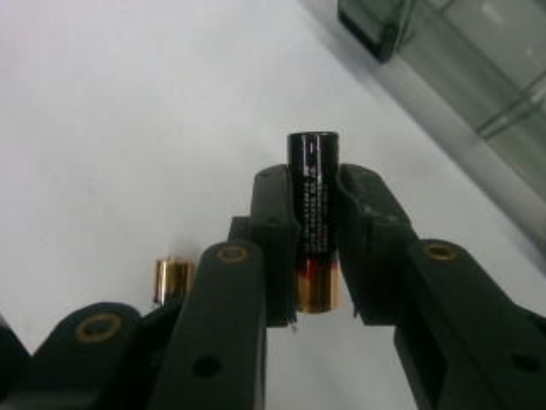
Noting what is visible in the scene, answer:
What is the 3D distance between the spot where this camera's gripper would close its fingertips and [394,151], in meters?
0.06

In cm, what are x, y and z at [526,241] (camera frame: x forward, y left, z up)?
(13.7, -9.6, -1.4)

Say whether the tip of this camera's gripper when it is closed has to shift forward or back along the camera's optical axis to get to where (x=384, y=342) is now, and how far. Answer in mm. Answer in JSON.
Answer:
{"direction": "forward", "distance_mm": 31}

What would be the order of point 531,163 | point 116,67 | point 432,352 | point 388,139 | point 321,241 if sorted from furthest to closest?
1. point 116,67
2. point 388,139
3. point 531,163
4. point 321,241
5. point 432,352

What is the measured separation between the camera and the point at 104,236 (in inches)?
6.48

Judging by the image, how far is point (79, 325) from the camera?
0.200 ft

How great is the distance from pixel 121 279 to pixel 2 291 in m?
0.06

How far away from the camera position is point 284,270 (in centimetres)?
7.6

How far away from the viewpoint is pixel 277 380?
0.490 feet

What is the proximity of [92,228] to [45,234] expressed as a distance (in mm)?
24

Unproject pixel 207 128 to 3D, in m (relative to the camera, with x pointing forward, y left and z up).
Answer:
(0.159, 0.028, 0.032)

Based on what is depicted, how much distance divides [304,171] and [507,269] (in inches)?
3.84

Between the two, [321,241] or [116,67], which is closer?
[321,241]

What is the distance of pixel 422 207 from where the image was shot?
0.471 ft

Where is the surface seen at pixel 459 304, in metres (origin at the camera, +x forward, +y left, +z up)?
(0.058, -0.030, -0.016)

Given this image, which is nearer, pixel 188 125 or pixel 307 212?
pixel 307 212

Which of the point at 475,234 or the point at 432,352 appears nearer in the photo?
the point at 432,352

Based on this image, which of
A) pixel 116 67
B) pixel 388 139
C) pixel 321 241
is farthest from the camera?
pixel 116 67

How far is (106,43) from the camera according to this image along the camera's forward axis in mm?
169

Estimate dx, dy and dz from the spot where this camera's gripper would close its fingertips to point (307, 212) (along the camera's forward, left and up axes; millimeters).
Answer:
(-15, 4, 4)

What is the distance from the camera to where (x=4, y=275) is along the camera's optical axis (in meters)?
0.17

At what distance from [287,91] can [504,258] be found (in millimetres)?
108

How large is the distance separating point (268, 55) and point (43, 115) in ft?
0.35

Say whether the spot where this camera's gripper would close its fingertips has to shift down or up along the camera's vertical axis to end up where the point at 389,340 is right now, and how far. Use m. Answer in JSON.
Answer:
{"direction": "down", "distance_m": 0.047}

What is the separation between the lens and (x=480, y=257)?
5.49 inches

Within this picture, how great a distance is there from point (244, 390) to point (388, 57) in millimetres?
131

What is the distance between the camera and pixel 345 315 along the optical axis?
0.480 ft
